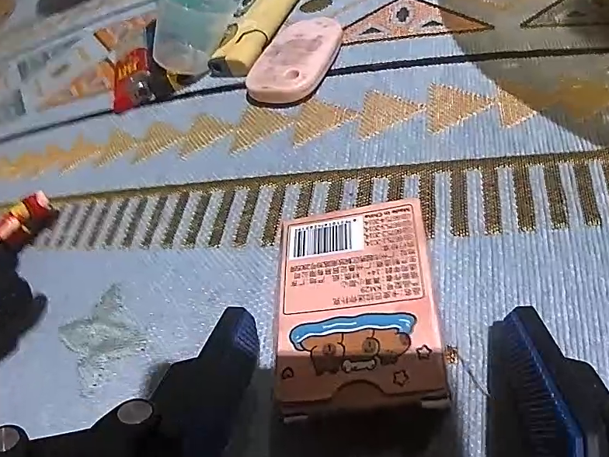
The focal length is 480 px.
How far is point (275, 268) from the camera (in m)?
0.151
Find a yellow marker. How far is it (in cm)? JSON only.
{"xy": [259, 15], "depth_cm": 23.4}
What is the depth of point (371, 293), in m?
0.115
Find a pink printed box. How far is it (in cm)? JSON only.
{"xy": [358, 303], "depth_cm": 11.4}
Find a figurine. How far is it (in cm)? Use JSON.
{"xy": [11, 221], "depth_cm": 17.2}
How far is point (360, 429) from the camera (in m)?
0.115
